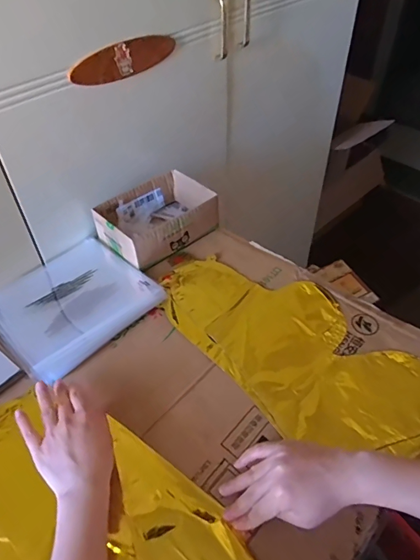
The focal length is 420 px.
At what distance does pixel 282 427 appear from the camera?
50.8 centimetres

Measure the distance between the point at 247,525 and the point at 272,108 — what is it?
1174mm

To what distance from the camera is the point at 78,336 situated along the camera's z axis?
0.609m

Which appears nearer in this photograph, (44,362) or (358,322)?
(44,362)

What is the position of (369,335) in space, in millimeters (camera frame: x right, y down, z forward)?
(230, 80, 611)

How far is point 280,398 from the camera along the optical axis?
528 mm

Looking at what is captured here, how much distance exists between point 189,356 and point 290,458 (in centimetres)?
20.6

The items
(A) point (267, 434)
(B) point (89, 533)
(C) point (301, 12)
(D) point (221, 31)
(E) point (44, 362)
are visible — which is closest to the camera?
(B) point (89, 533)

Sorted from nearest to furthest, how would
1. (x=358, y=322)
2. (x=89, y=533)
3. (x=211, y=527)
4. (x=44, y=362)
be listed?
1. (x=89, y=533)
2. (x=211, y=527)
3. (x=44, y=362)
4. (x=358, y=322)

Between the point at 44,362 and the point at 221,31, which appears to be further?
the point at 221,31

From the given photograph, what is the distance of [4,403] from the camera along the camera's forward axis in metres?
0.533

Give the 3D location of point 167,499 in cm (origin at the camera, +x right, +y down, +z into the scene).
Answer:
(-4.5, 23.3, 44.9)

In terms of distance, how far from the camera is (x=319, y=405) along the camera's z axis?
527 mm

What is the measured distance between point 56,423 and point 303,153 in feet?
3.813

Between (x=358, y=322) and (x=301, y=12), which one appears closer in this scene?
(x=358, y=322)

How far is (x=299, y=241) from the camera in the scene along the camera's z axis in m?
1.562

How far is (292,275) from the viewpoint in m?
0.688

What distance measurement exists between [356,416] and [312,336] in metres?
0.124

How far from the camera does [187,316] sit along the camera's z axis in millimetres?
631

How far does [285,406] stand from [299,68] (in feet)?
3.364

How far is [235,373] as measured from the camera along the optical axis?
22.08 inches

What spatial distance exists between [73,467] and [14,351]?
0.217 m

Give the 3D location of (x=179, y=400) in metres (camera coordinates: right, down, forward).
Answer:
(-0.039, 0.156, 0.546)
